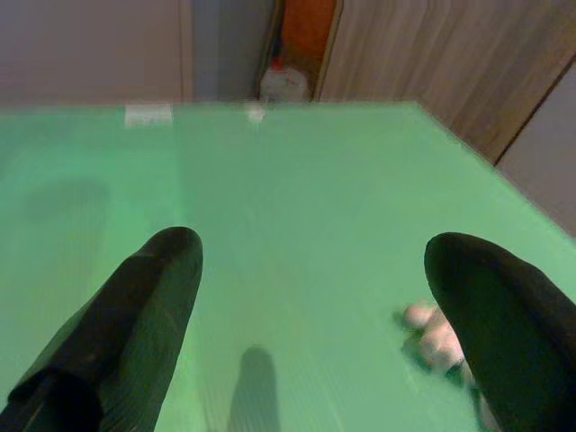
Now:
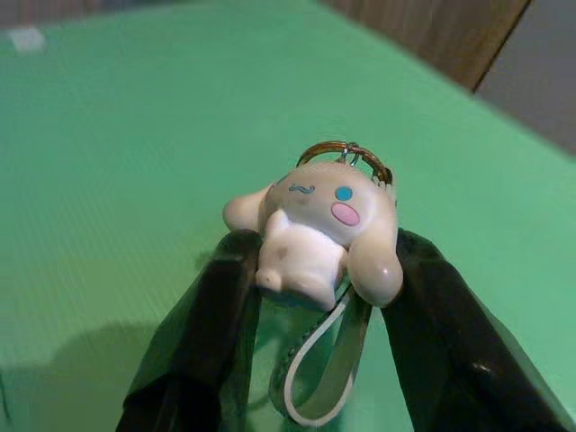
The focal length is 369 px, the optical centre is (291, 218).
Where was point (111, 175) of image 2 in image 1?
[273, 189]
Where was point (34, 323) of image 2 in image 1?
[255, 256]
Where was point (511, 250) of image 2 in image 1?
hidden
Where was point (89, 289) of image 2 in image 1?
[278, 244]
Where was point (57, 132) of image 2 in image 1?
[235, 163]
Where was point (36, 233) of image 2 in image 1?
[242, 215]
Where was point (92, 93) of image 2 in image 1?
[248, 142]
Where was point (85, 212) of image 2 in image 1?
[264, 207]
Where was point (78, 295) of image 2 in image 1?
[273, 247]
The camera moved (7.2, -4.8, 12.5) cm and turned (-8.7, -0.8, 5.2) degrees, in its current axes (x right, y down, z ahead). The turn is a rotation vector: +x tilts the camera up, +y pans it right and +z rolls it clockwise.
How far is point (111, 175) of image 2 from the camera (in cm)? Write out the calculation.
Match in image 1: (273, 189)
Lens distortion: small
Corrected for the turn = (273, 189) rotated by (8.7, 0.8, -5.2) degrees = (273, 133)
Shift in x = 273 - 111 = 162 px
Pixels from centre = 273 - 291 = -18 px
Depth = (focal length * move right - pixels from centre * move ahead) / shift = (369 * 7.2 - (-18) * 12.5) / 162 = (2656.8 - (-225)) / 162 = 2881.8 / 162 = 17.8 cm
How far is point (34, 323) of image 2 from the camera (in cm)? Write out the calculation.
Match in image 1: (255, 256)
Lens distortion: small
Corrected for the turn = (255, 256) rotated by (8.7, 0.8, -5.2) degrees = (261, 203)
Shift in x = 261 - 34 = 227 px
Pixels from centre = 261 - 291 = -30 px
Depth = (focal length * move right - pixels from centre * move ahead) / shift = (369 * 7.2 - (-30) * 12.5) / 227 = (2656.8 - (-375)) / 227 = 3031.8 / 227 = 13.4 cm
